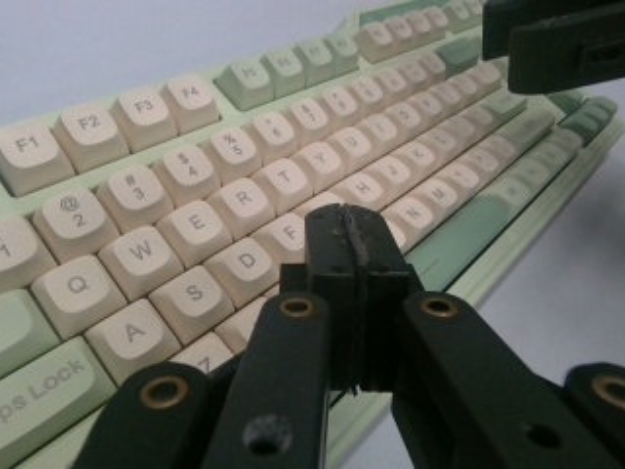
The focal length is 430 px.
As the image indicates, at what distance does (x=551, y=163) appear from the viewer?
21.2cm

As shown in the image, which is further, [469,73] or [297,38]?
[297,38]

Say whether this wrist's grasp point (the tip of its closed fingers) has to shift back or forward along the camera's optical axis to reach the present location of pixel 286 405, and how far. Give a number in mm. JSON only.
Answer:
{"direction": "back", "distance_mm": 60}

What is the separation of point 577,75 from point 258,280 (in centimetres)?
13.6

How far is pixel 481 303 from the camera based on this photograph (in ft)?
0.611

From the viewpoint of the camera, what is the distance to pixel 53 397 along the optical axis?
9.2cm

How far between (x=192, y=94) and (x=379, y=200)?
0.259 ft

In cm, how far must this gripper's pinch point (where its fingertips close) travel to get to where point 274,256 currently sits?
2.7

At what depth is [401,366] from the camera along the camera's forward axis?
3.00 inches

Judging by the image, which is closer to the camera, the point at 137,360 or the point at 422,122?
the point at 137,360

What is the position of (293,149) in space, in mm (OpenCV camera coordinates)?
(-7, -33, 162)

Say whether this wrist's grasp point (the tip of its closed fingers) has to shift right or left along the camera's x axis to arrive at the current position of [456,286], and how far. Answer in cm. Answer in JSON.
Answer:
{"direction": "right", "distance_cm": 4.6}

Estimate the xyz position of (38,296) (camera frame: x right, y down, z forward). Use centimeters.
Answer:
(-7.1, 1.6, 10.6)

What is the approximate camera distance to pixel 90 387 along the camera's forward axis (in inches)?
3.78

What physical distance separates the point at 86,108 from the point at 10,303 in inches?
2.59

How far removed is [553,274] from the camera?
8.25 inches

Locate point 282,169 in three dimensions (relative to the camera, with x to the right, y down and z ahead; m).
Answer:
(-0.011, -0.024, 0.152)

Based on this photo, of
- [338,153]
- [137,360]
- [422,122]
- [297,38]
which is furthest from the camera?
[297,38]

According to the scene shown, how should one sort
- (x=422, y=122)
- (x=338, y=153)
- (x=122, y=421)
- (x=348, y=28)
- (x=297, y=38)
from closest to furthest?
(x=122, y=421) < (x=338, y=153) < (x=422, y=122) < (x=348, y=28) < (x=297, y=38)

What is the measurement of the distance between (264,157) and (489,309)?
116 mm

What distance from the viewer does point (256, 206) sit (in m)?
0.140

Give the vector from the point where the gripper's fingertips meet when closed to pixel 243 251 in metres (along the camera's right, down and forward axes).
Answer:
(-0.027, 0.003, 0.018)

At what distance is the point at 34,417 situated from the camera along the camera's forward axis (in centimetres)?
8.9

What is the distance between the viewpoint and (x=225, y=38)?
0.245 meters

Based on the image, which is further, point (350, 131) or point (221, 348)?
point (350, 131)

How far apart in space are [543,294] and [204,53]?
0.699ft

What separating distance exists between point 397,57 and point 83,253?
0.605ft
